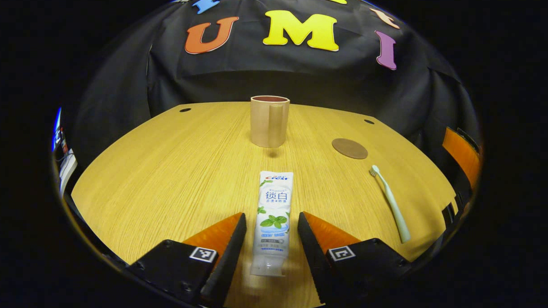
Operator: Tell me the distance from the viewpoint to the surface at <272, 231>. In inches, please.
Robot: 5.0 in
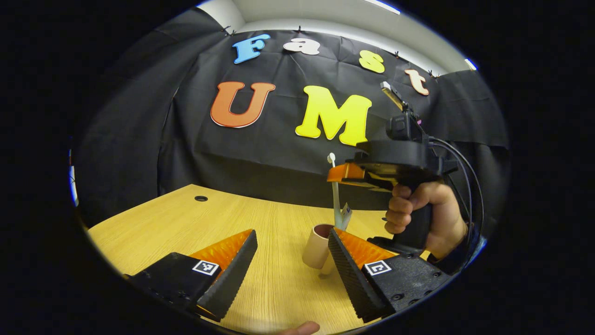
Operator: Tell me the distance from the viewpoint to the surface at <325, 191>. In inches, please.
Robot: 25.9 in
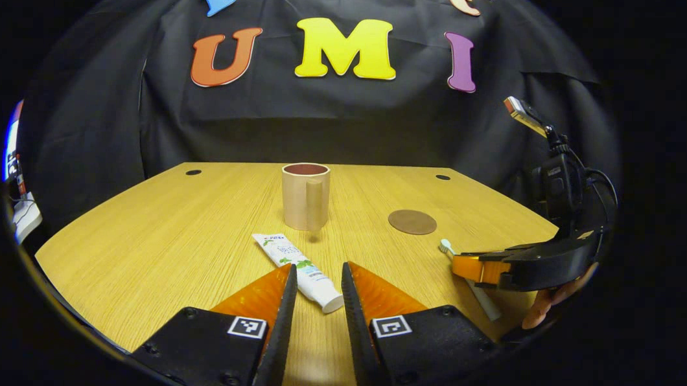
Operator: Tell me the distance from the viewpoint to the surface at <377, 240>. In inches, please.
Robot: 11.5 in
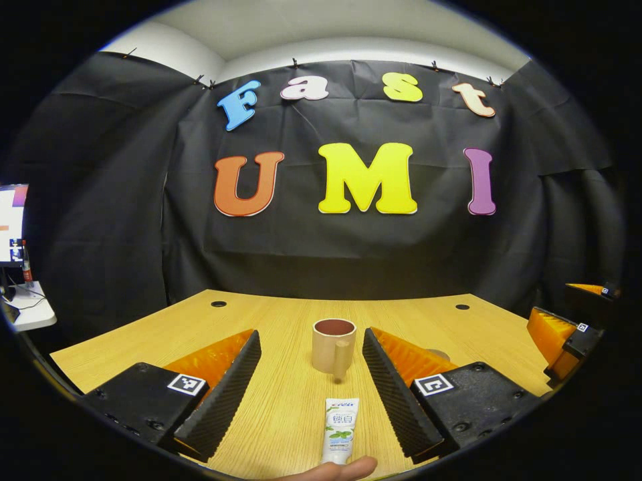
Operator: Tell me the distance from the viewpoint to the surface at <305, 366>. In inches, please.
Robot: 12.5 in
